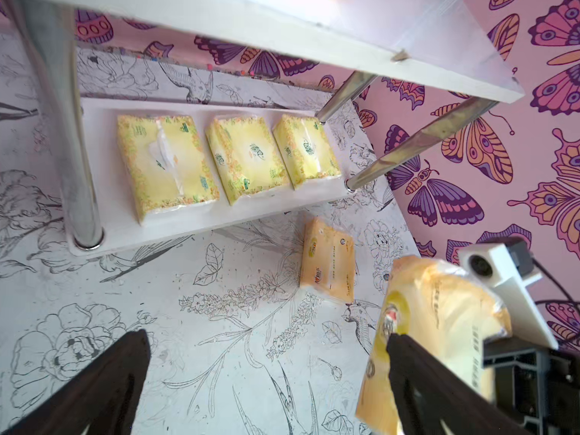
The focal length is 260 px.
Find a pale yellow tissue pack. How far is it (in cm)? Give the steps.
Location: (160, 149)
Endpoints: (151, 116), (179, 207)
Size in pixels = sqrt((179 - 151)^2 + (207 - 116)^2) = 95 px
Real size ≈ 11.8 cm
Depth = focal length * real size / size in pixels = 260 * 11.8 / 95 = 32.3 cm
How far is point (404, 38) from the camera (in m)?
0.159
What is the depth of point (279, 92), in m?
0.644
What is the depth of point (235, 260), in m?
0.420
